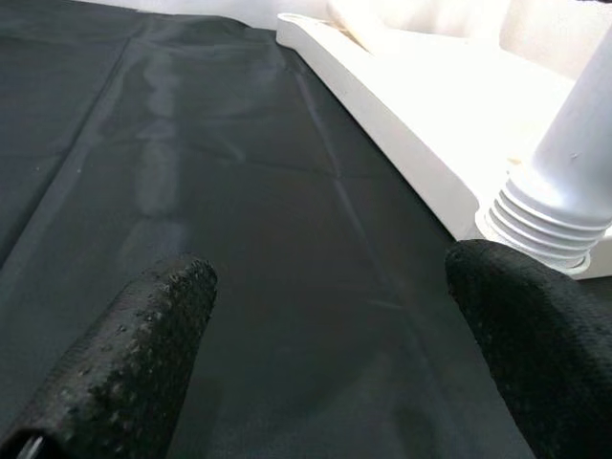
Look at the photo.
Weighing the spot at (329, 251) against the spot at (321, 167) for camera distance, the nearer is the spot at (329, 251).
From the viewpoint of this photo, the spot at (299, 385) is 5.5 inches away.
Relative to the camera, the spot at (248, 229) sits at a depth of 7.9 inches.
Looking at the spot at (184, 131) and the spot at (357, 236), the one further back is the spot at (184, 131).
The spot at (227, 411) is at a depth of 5.0 inches.
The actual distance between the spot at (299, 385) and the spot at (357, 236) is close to 3.9 inches.
